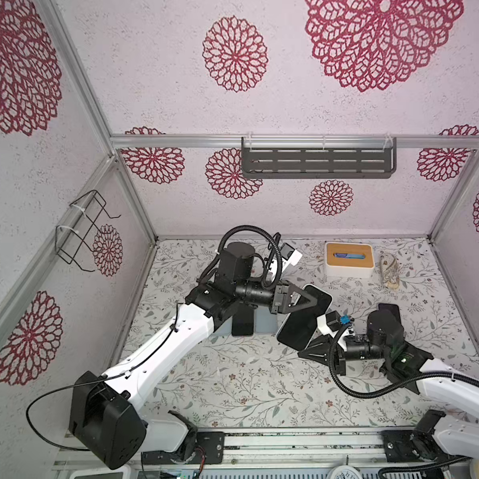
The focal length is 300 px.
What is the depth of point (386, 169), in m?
0.949
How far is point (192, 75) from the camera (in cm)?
80.8
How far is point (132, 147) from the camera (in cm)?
97.3
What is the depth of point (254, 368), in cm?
89.3
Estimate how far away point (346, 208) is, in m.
1.194
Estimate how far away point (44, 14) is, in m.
0.683
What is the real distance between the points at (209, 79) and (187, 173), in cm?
32.1
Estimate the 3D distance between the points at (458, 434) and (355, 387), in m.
0.300
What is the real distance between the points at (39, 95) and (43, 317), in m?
0.517
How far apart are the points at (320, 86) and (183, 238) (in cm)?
77.3
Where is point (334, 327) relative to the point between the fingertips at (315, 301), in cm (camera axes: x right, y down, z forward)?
3.2, 4.5, -5.4
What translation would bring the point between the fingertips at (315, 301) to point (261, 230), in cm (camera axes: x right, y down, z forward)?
-11.2, -14.3, -12.7
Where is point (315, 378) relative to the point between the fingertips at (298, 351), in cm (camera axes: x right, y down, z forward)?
6.1, 13.4, 18.9
